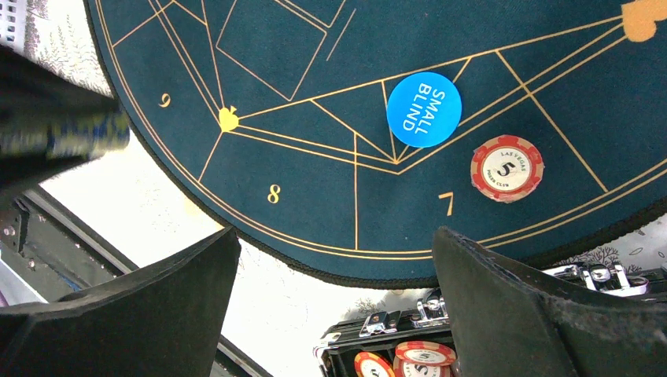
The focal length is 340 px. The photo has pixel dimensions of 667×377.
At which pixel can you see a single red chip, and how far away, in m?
[507,167], 0.205 m

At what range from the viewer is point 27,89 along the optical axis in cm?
19.9

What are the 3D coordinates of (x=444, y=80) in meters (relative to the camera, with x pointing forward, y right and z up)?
(0.223, 0.071, 0.074)

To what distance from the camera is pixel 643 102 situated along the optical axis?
18.8 cm

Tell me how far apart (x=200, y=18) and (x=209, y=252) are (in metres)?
0.262

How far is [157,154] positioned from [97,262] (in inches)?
7.53

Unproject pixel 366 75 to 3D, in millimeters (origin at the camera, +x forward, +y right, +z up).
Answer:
(247, 22, 85)

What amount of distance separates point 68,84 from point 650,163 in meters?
0.359

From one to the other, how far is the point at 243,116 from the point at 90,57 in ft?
0.713

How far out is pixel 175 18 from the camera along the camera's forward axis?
12.10 inches

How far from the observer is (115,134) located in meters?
0.241

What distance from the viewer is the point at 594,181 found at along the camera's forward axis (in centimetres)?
20.3

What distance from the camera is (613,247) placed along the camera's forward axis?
0.207 meters

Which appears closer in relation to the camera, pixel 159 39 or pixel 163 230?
pixel 159 39

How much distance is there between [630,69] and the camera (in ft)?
0.616

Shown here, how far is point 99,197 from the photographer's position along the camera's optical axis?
402 millimetres

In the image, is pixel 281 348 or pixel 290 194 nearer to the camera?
pixel 290 194

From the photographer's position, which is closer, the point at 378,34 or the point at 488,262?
the point at 488,262
